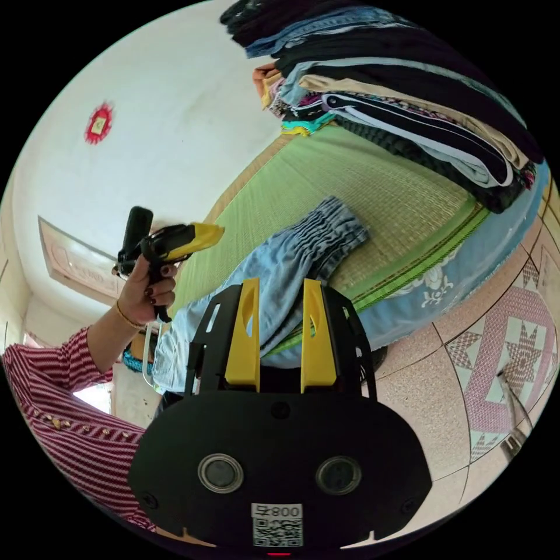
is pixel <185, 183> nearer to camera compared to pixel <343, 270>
no
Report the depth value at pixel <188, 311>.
about 60.5 cm
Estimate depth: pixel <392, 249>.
about 22.2 cm
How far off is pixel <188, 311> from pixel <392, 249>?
about 69.8 cm
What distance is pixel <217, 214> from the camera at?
about 99.4 cm
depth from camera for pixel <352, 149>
about 36.5 cm
